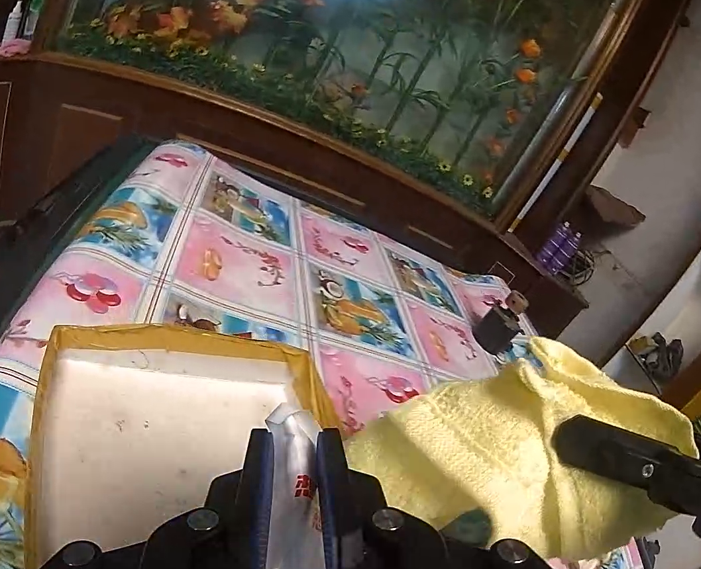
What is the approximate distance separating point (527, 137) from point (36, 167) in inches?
72.98

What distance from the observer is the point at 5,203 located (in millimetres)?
1084

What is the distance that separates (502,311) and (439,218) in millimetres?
987

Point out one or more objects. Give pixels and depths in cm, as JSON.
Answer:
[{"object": "foam-lined box", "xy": [155, 405], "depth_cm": 23.3}, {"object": "white plastic packet", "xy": [291, 497], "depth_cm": 10.1}]

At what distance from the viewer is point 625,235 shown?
165.1cm

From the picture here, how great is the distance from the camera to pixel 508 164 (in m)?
1.556

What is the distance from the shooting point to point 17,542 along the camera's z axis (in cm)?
11.9

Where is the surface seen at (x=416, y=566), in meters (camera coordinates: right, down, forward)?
(0.013, 0.047, 0.057)

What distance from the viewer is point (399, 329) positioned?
498 mm

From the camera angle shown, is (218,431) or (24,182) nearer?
(218,431)

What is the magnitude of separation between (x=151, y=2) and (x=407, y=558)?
1428mm

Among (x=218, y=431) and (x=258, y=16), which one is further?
(x=258, y=16)

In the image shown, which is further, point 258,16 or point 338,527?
point 258,16

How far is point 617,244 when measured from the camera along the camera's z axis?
1687mm

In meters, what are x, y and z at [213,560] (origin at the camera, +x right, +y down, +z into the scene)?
(-0.024, 0.050, 0.059)

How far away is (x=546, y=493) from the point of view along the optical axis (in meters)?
0.125

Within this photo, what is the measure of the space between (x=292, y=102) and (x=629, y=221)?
1.544 meters

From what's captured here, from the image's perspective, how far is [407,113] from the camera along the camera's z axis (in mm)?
1382
